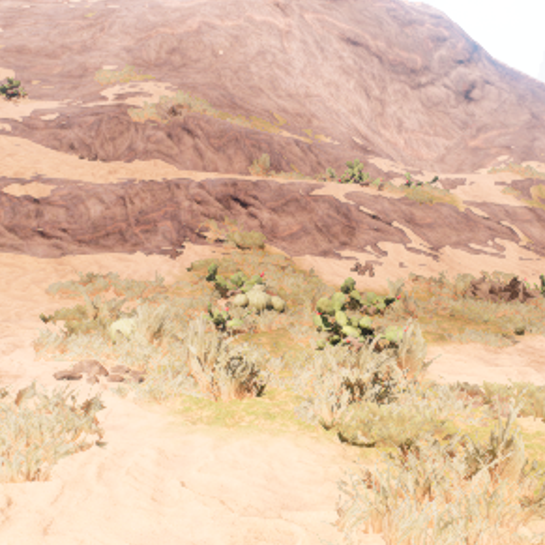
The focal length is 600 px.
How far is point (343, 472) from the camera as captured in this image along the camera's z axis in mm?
2978

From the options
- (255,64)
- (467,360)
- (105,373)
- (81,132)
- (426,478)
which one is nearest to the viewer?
(426,478)

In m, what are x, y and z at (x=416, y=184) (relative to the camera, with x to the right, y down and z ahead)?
(3.52, -2.14, 13.99)

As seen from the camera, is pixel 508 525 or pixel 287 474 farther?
pixel 287 474

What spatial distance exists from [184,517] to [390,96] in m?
19.8

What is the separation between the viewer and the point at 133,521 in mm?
2606

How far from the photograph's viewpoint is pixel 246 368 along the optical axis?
434cm

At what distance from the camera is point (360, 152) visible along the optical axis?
16.3 meters

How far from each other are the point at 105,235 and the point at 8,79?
23.3 feet

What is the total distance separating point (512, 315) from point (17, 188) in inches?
302

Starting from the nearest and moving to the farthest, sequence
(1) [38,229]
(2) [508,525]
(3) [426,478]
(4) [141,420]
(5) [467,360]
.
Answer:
(2) [508,525], (3) [426,478], (4) [141,420], (5) [467,360], (1) [38,229]

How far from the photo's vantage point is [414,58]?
21759mm

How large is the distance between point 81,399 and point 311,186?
8.08m

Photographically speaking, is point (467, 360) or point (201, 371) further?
point (467, 360)

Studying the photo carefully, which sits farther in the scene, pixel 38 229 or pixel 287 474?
pixel 38 229

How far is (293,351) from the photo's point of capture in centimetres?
507

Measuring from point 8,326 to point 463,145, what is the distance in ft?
58.4

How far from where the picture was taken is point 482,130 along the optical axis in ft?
68.5

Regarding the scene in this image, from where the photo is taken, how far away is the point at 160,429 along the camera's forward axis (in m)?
3.56

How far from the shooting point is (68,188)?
1035 cm

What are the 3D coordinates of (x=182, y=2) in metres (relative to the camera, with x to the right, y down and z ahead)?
(-2.71, -8.69, 19.79)

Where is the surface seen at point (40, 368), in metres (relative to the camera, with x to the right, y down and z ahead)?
(-1.62, 0.68, 4.79)

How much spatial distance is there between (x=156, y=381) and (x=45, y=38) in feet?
54.2
